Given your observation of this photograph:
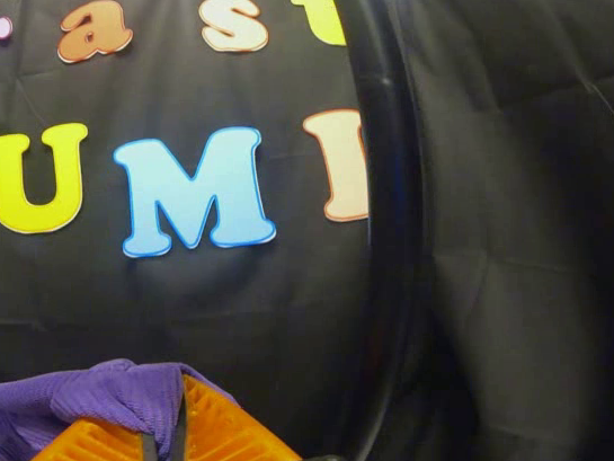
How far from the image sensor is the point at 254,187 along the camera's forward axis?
2.713 feet

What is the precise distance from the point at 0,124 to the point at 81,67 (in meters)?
0.295

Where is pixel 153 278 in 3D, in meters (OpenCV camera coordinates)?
(-0.337, 0.128, 0.750)

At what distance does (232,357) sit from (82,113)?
30.85 inches

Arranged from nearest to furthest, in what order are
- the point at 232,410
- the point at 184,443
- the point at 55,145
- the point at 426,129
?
1. the point at 184,443
2. the point at 232,410
3. the point at 55,145
4. the point at 426,129

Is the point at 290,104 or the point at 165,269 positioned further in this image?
the point at 290,104

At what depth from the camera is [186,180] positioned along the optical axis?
78.8 cm

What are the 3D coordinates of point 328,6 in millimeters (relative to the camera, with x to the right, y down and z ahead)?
(142, -763, 940)

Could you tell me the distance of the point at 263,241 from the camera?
32.37 inches

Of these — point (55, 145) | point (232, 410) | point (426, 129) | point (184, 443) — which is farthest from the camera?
point (426, 129)

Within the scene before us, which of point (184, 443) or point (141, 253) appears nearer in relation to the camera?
point (184, 443)

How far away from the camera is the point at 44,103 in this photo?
703 mm

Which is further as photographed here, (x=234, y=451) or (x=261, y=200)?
(x=261, y=200)

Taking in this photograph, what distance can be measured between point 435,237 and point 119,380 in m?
0.852

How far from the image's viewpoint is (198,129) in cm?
80.8

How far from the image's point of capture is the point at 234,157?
821mm

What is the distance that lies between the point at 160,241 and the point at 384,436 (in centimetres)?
92.9

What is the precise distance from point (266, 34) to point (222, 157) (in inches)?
17.41

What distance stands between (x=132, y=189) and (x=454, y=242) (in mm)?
770

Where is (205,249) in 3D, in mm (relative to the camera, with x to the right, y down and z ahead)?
(-225, 50, 786)

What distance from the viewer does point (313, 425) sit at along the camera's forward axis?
0.857 meters

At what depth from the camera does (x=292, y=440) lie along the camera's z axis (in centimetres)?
83.8

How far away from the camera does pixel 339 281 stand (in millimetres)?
868
